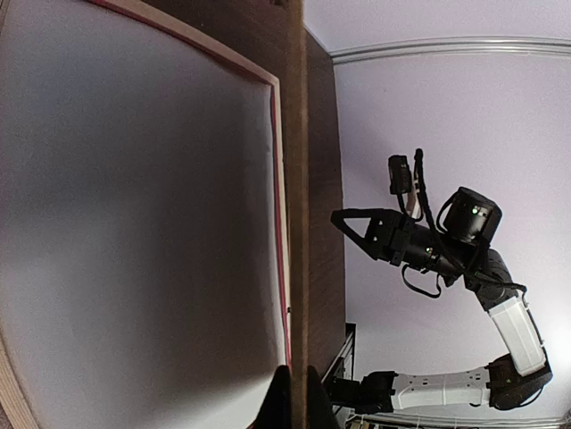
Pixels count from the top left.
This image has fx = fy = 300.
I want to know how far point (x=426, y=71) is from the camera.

62.3cm

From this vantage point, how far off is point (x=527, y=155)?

54.4cm

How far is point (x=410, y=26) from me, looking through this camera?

52.7cm

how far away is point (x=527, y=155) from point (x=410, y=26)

40.0cm

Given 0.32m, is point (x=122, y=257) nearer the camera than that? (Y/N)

Y

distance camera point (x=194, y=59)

23.9cm

